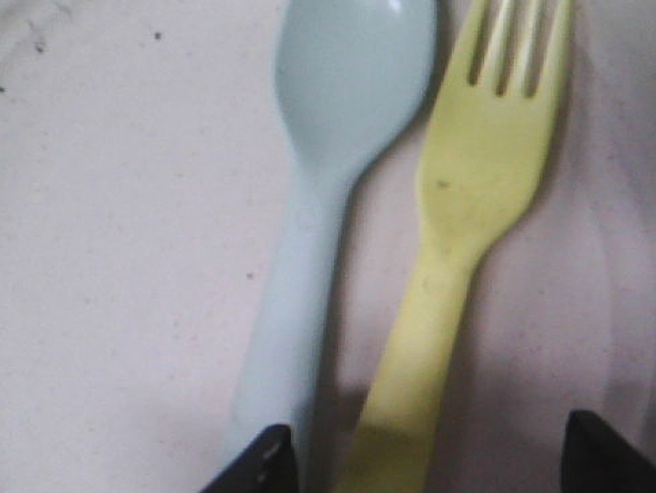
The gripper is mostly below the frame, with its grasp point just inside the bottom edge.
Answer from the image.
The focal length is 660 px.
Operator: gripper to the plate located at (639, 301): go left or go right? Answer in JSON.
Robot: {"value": "right"}
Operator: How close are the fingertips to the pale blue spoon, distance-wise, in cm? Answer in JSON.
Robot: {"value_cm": 8.1}
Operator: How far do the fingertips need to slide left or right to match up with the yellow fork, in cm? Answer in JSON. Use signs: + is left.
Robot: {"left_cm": -1.0}
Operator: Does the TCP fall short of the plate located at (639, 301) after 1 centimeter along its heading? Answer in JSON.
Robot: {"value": true}
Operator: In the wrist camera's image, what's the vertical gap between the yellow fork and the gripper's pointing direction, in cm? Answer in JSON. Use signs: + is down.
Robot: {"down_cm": -5.4}
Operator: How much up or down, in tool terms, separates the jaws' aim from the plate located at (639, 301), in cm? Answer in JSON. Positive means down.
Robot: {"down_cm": -2.2}
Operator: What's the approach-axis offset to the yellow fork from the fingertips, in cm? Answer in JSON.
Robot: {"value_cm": 3.6}
